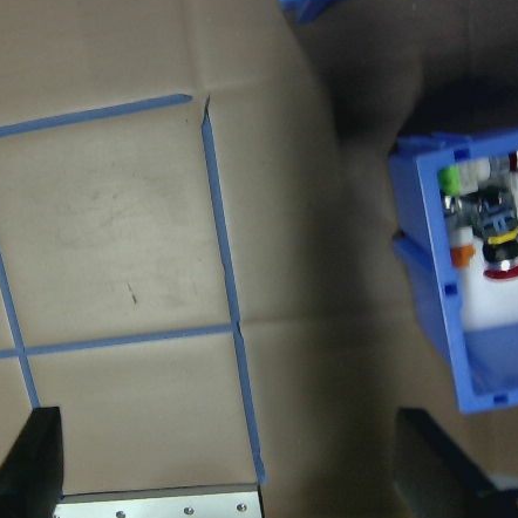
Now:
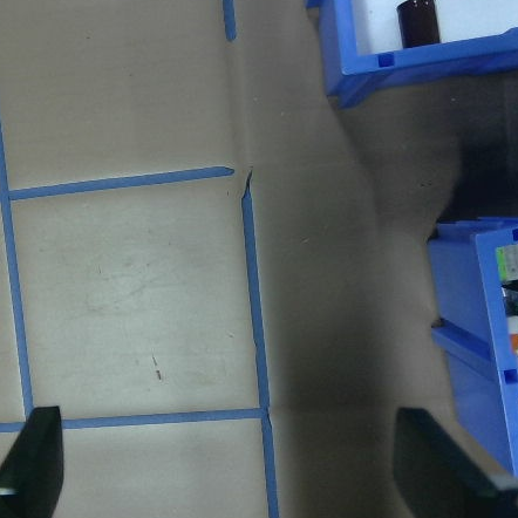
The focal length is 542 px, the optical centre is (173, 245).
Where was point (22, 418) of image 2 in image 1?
[13, 346]
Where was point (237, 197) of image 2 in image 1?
[196, 124]
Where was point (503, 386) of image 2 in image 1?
[443, 299]
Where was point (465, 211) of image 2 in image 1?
[425, 123]
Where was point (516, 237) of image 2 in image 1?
[458, 157]
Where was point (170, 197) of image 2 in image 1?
[130, 128]
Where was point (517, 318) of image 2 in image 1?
[470, 229]
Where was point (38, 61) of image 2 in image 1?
out of view
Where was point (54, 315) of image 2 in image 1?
[30, 251]
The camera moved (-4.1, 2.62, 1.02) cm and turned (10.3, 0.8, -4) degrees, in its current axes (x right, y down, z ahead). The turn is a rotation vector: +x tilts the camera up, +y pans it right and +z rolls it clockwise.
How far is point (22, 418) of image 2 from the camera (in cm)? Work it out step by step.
Same point in image 1: (13, 346)
Lens distortion: small
With the camera's turn undone = (13, 346) rotated by (-10.3, -0.8, 4) degrees = (-14, 439)
Parallax in x = -14 - 22 = -36 px
Pixels from centre = -14 - 173 = -187 px
Depth = (focal length * move right - pixels from centre * move ahead) / parallax = (542 * (-4.1) - (-187) * 1.02) / (-36) = (-2222.2 - (-190.74)) / (-36) = -2031.46 / (-36) = 56.4 cm
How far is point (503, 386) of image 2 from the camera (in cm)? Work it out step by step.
Same point in image 1: (443, 299)
Lens distortion: small
With the camera's turn undone = (443, 299) rotated by (-10.3, -0.8, 4) degrees = (436, 419)
Parallax in x = 436 - 503 = -67 px
Pixels from centre = 436 - 173 = 263 px
Depth = (focal length * move right - pixels from centre * move ahead) / parallax = (542 * (-4.1) - 263 * 1.02) / (-67) = (-2222.2 - 268.26) / (-67) = -2490.46 / (-67) = 37.2 cm
